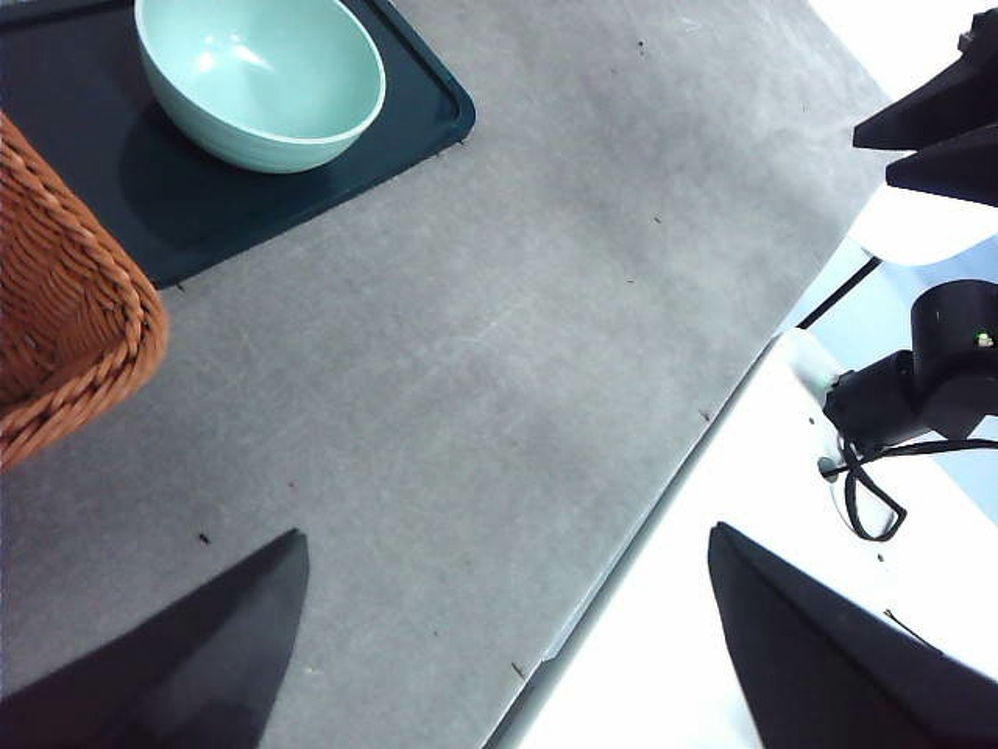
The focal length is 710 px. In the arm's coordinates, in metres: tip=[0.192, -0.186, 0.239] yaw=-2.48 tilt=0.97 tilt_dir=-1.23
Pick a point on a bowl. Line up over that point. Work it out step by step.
Bowl: at (272, 85)
Going straight down, the gripper lands at: (296, 699)
Gap right in the image ~ -0.065 m
Gap up in the image ~ 0.320 m
Image right, in the arm's axes = (cos(yaw), sin(yaw)) = (cos(-2.48), sin(-2.48)) = (-0.789, -0.614)
Image up, in the arm's axes = (-sin(yaw), cos(yaw)) = (0.614, -0.789)
Move = gap right * image right + gap up * image up = -0.065 * (-0.789, -0.614) + 0.320 * (0.614, -0.789) = (0.248, -0.213) m
Target = tip + move = (0.192, -0.186) + (0.248, -0.213) = (0.440, -0.399) m
Distance to move = sqrt(0.248**2 + (-0.213)**2) = 0.327 m
Lined up before the move (within 0.02 m)? 0.327 >= 0.02, so no
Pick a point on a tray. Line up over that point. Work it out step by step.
Tray: at (181, 209)
Going straight down, the gripper lands at: (296, 699)
Gap right in the image ~ -0.092 m
Gap up in the image ~ 0.219 m
Image right, in the arm's axes = (cos(yaw), sin(yaw)) = (cos(-2.48), sin(-2.48)) = (-0.789, -0.614)
Image up, in the arm's axes = (-sin(yaw), cos(yaw)) = (0.614, -0.789)
Move = gap right * image right + gap up * image up = -0.092 * (-0.789, -0.614) + 0.219 * (0.614, -0.789) = (0.207, -0.116) m
Target = tip + move = (0.192, -0.186) + (0.207, -0.116) = (0.399, -0.302) m
Distance to move = sqrt(0.207**2 + (-0.116)**2) = 0.237 m
Lined up before the move (within 0.02 m)? 0.237 >= 0.02, so no
